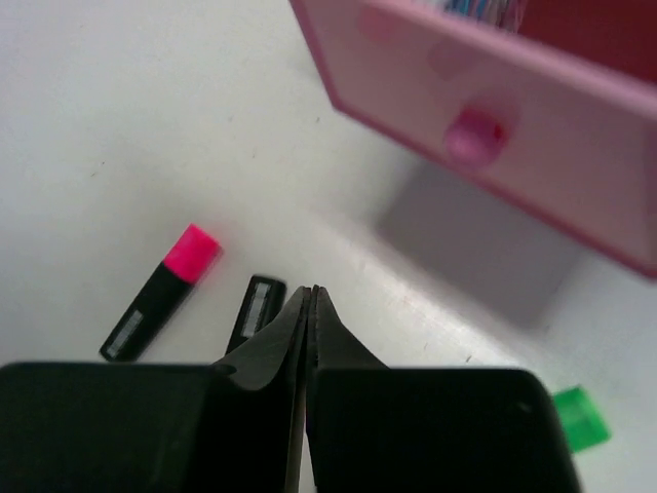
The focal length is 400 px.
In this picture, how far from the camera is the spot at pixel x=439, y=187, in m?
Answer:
0.253 metres
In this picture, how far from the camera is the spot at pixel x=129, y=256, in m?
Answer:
0.293 metres
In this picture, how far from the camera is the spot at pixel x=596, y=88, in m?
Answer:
0.089 metres
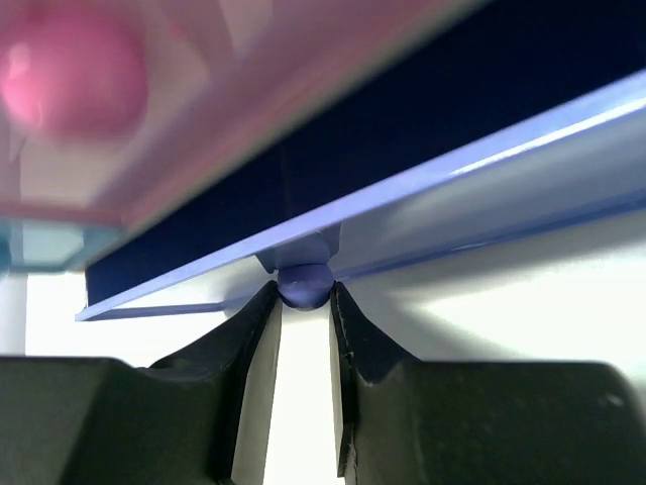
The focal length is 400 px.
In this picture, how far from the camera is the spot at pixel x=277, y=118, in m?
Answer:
0.082 metres
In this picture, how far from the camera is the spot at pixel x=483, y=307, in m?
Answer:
0.131 metres
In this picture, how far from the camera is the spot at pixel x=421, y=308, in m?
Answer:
0.147 metres
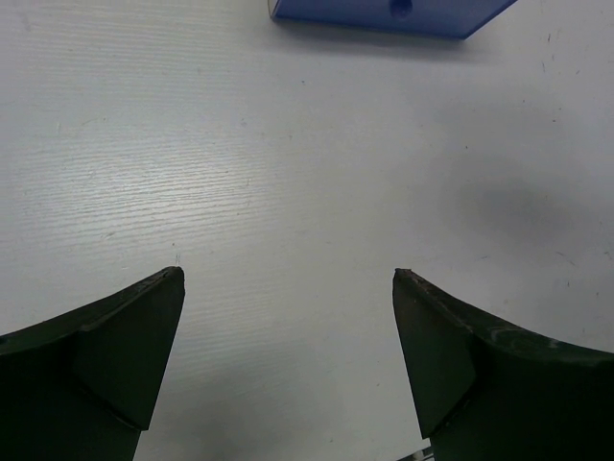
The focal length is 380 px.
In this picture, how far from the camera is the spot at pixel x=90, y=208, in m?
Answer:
0.263 metres
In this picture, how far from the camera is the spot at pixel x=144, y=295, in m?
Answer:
0.114 metres
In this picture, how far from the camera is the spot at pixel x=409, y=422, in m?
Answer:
0.335 metres
